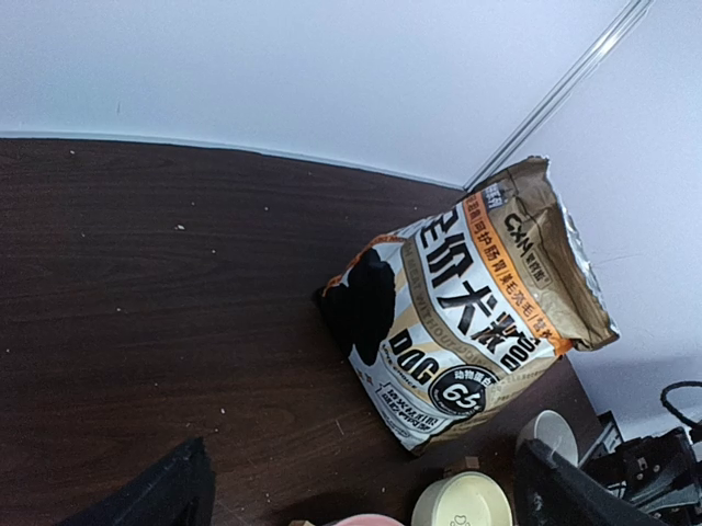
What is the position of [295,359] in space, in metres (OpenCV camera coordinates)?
(-0.074, 0.098, 0.411)

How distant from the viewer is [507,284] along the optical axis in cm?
27.9

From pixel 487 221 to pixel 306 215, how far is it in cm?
35.1

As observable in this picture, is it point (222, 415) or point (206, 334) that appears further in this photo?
point (206, 334)

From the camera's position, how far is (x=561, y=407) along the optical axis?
62.2 centimetres

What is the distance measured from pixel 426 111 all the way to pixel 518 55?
25.0 cm

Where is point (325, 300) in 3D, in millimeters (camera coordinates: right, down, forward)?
(-44, 33, 456)

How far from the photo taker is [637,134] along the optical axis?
63.5 centimetres

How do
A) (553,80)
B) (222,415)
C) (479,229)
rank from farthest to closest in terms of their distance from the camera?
(553,80) > (222,415) > (479,229)

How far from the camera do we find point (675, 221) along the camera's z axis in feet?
1.925

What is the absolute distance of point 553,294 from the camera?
27.5 cm

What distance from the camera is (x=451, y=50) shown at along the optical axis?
596mm

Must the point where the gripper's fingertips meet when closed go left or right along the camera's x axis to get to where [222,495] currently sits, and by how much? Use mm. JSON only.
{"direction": "left", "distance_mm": 128}

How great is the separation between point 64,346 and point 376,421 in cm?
35.3

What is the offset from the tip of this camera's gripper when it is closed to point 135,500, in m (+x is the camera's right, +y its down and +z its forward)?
(-0.048, -0.006, -0.036)

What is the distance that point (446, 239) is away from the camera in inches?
11.96

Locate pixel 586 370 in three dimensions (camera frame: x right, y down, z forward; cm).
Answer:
(54.4, 23.2, 75.7)

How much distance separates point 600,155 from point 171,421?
95.2 centimetres

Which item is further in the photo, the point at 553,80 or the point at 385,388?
the point at 553,80

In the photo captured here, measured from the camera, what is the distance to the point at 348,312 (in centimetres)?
40.7

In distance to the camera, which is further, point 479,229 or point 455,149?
point 455,149

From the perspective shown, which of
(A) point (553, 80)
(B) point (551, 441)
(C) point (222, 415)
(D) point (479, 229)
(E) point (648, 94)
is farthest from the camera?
(A) point (553, 80)

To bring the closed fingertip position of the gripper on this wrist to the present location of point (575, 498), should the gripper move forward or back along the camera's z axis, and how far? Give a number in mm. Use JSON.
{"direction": "back", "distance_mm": 32}

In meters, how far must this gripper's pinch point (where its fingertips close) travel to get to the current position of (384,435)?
0.345

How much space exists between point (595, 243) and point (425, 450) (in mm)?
648

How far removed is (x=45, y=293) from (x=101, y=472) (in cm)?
19.2

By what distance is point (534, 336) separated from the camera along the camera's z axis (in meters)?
0.289
